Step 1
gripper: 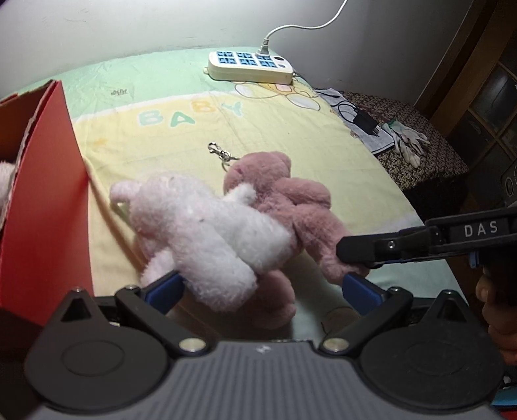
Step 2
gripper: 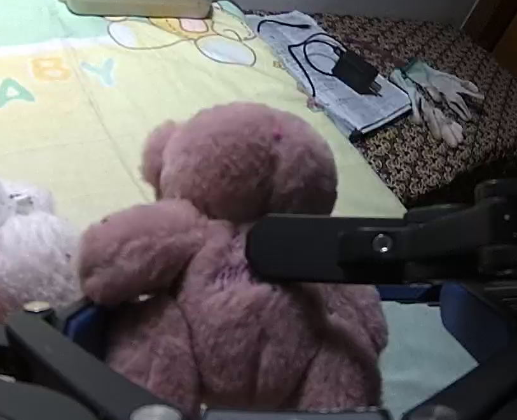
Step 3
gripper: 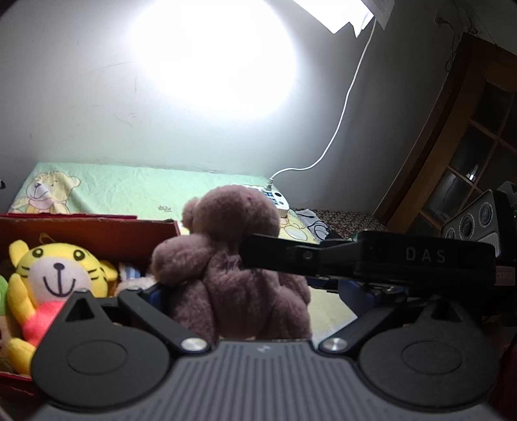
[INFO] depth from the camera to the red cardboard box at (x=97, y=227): 234 millimeters
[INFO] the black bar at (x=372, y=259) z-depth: 84 millimeters
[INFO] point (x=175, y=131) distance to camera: 598 millimeters
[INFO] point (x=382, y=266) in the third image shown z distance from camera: 83 millimeters
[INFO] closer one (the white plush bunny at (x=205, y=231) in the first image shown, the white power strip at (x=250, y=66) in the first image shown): the white plush bunny
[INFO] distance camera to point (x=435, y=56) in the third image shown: 809 millimeters
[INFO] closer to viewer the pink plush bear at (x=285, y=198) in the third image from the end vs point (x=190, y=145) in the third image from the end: the pink plush bear at (x=285, y=198) in the third image from the end
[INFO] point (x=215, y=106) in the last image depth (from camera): 609 millimeters
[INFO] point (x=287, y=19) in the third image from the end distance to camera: 512 millimeters
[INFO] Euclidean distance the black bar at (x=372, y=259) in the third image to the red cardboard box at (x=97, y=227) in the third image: 283 millimeters
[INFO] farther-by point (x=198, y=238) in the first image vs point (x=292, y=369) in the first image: 87 millimeters
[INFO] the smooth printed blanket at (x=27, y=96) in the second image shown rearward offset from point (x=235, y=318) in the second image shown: 236 millimeters
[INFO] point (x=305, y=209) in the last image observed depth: 1067 millimeters
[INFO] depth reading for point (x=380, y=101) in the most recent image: 871 millimeters
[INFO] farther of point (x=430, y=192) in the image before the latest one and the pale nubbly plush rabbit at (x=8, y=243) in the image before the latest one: point (x=430, y=192) in the image before the latest one
